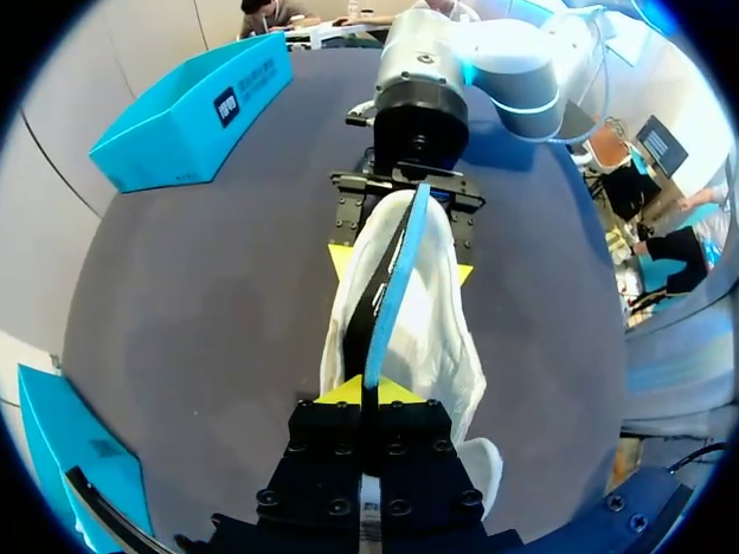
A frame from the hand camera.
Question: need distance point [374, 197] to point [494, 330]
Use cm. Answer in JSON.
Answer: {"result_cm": 17.6}

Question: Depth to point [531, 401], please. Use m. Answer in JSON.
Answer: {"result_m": 0.195}

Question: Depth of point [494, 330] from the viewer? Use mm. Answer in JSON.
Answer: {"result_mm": 226}

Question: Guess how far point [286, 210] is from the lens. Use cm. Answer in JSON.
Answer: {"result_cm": 27.7}

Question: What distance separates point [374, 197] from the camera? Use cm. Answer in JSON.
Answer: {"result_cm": 22.6}

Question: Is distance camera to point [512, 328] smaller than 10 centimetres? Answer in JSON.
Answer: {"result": false}

